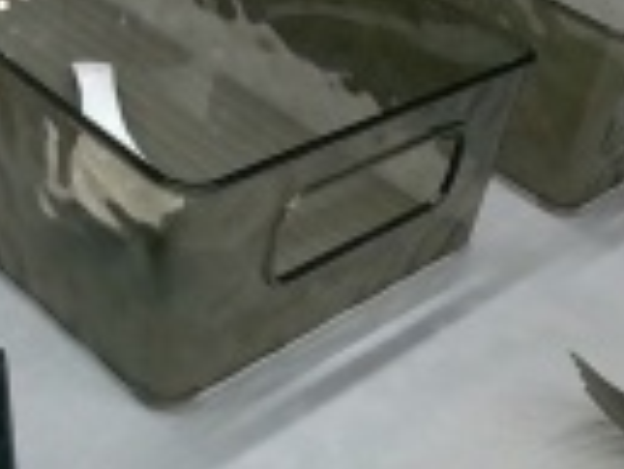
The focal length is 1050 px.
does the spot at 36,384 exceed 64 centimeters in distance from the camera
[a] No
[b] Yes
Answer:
[a] No
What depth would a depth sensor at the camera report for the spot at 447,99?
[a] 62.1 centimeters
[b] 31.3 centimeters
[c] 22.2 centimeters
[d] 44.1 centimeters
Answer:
[b] 31.3 centimeters
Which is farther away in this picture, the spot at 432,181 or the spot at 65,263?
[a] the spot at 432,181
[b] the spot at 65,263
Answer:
[a] the spot at 432,181
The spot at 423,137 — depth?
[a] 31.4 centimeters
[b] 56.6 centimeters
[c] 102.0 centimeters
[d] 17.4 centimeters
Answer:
[a] 31.4 centimeters
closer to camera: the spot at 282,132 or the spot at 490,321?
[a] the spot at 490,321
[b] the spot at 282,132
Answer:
[a] the spot at 490,321
